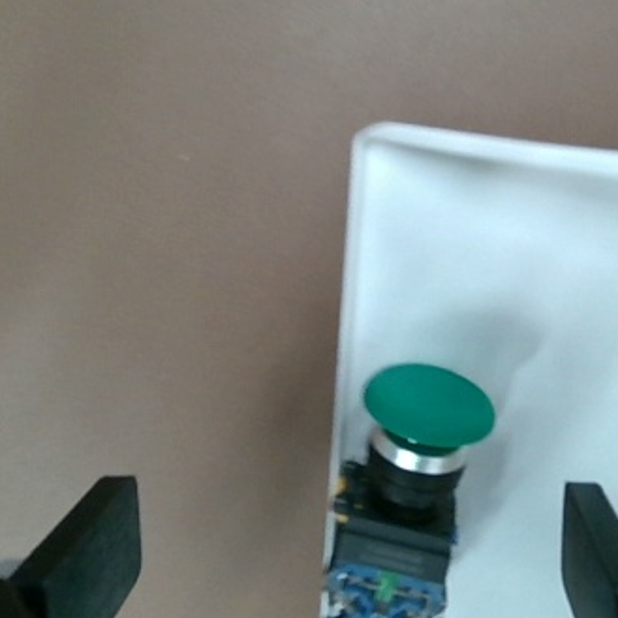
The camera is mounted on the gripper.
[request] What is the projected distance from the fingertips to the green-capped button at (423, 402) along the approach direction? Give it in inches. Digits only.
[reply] 1.8
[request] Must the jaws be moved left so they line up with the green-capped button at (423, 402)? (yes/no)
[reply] no
